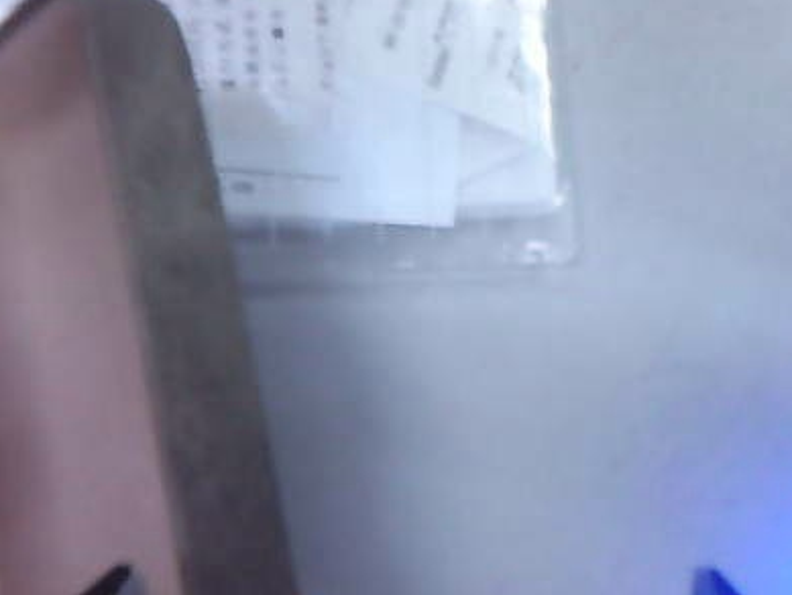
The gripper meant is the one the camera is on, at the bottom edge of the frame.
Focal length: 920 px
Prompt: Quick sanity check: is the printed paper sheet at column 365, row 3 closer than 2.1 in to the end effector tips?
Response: no

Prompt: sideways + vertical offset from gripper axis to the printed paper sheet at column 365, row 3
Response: left: 0.8 in / up: 1.0 in

